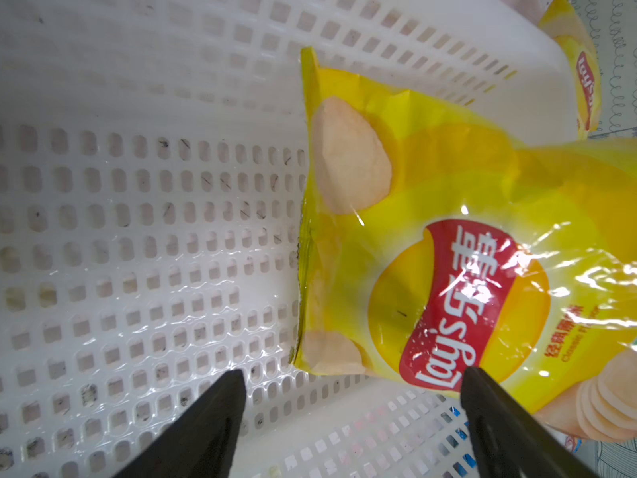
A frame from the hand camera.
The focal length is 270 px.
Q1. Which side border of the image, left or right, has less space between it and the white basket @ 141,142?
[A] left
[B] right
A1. [A] left

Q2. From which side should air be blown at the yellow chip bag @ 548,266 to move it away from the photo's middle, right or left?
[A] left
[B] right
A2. [A] left

